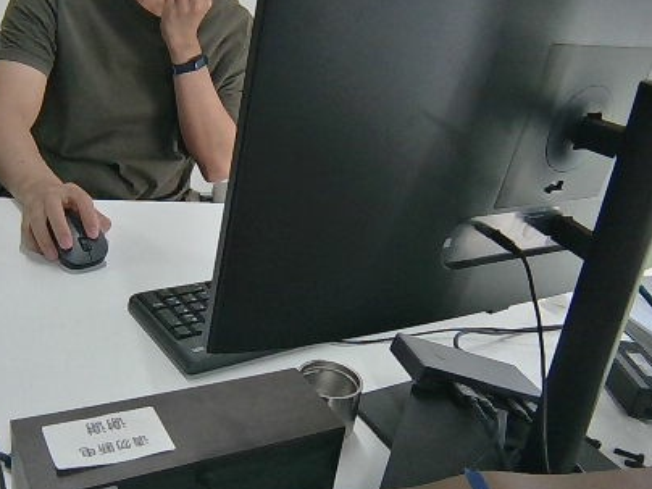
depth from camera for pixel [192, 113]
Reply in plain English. 127.3 cm.
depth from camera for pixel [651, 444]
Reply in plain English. 71.3 cm.
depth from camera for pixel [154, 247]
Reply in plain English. 91.8 cm.
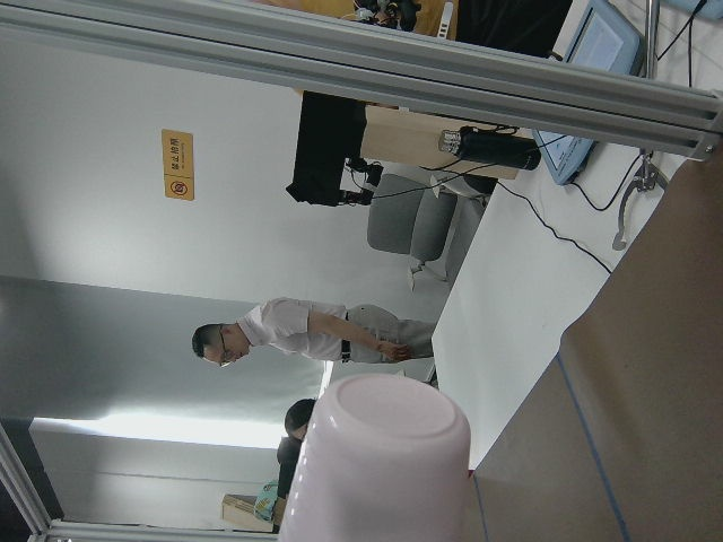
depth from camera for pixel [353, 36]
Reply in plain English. 45.7 cm.
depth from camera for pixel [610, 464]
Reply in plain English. 65.9 cm.
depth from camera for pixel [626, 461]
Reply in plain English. 63.1 cm.
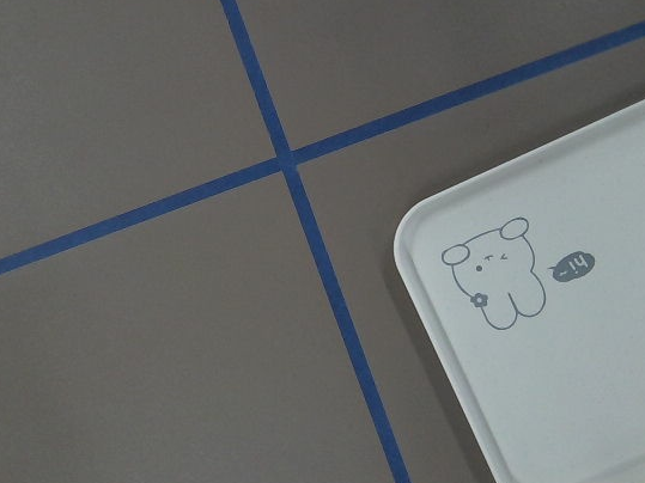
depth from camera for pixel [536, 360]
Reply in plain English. 36.1 cm.
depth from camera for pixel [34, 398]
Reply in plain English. 37.8 cm.
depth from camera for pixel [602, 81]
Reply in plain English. 35.9 cm.
